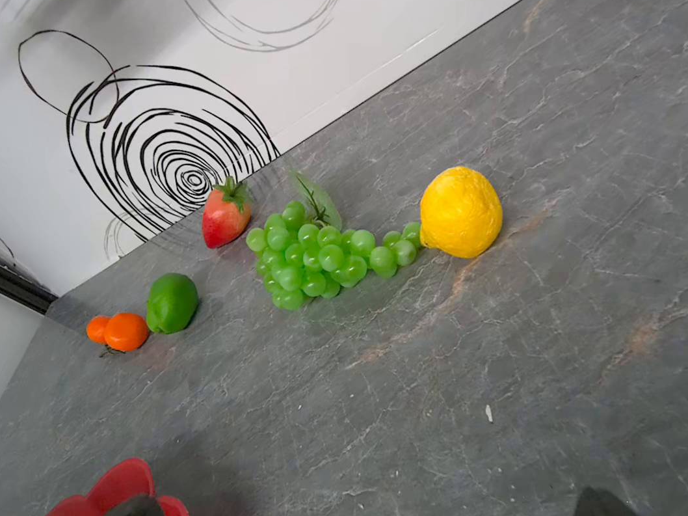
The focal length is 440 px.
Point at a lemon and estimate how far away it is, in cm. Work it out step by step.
Location: (462, 211)
Endpoints: (447, 252), (476, 172)
Size in the image = √((476 - 447)² + (252 - 172)²) = 85 px
Physical size ≈ 5.2 cm
Depth = focal length · physical size / size in the image = 440 · 5.2 / 85 = 26.9 cm
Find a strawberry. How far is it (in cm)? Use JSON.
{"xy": [227, 211], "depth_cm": 49.1}
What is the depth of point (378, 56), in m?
0.531
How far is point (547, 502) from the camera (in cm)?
20.3
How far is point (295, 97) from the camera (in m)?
0.574
